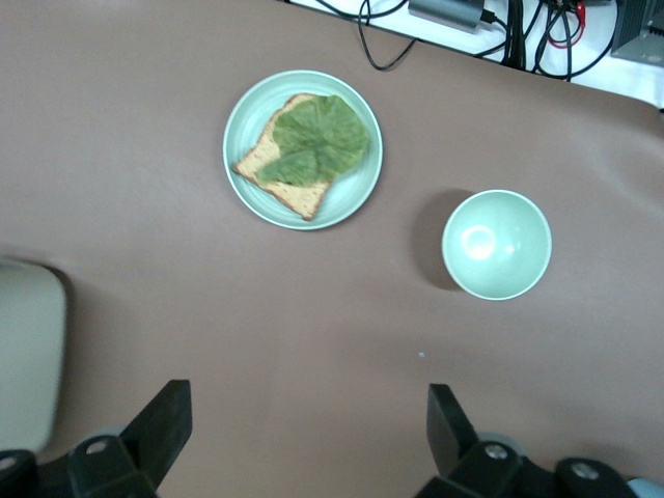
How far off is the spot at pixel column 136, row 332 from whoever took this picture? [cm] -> roughly 52.7 cm
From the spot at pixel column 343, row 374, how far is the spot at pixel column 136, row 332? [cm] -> roughly 28.0 cm
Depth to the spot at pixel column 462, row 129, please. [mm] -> roughly 535 mm
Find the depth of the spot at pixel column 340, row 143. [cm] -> roughly 50.2 cm
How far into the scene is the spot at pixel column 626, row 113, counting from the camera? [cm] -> roughly 54.3 cm
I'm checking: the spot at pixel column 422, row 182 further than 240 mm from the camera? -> yes
